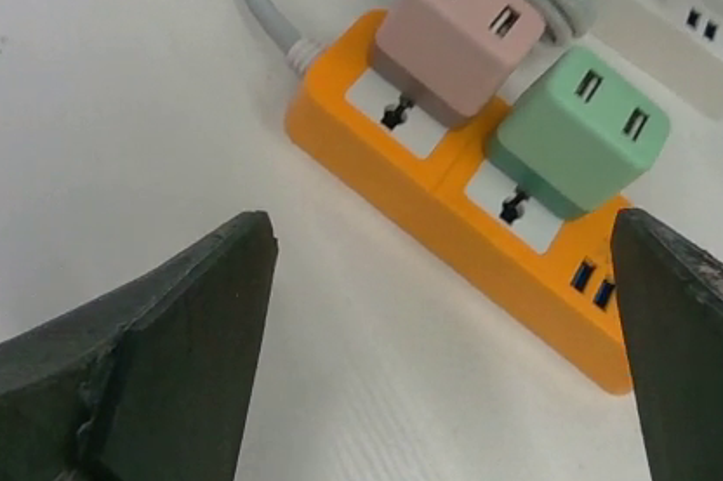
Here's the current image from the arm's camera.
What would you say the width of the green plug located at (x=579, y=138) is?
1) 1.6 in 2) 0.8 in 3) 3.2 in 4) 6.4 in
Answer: 1
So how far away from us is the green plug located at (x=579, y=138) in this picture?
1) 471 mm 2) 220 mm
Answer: 2
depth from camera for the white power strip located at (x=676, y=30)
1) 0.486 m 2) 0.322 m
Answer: 2
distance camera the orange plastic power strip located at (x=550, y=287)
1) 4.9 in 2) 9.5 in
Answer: 2
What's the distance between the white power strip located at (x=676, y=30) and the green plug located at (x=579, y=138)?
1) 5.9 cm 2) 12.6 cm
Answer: 2
